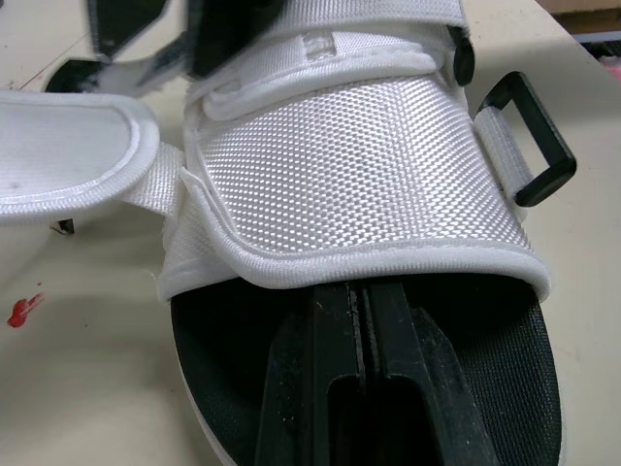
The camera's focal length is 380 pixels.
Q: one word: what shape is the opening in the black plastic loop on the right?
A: rectangular
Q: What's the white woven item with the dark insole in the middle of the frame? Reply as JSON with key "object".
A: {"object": "sandal"}
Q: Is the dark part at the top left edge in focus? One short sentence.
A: No, the dark part at the top left is blurry.
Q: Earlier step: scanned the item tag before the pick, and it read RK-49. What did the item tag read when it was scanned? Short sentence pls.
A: The item tag read RK-49.
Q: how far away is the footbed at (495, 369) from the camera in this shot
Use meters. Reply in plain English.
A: Depth: 0.091 m.
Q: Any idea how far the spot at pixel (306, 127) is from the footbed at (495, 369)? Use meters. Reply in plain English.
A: About 0.074 m, straight-line.
